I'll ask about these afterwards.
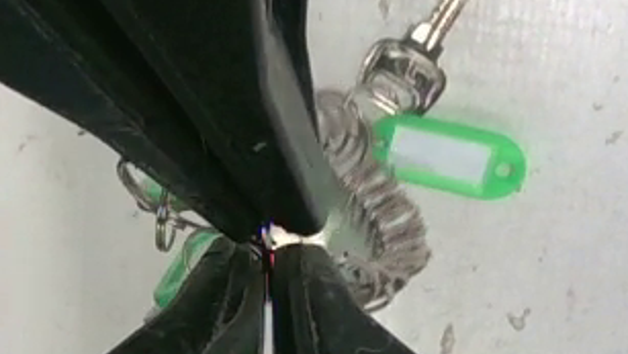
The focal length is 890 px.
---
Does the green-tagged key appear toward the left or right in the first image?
right
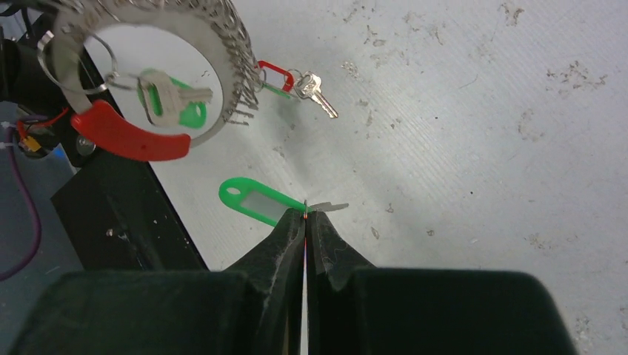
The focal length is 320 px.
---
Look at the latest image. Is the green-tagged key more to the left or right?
left
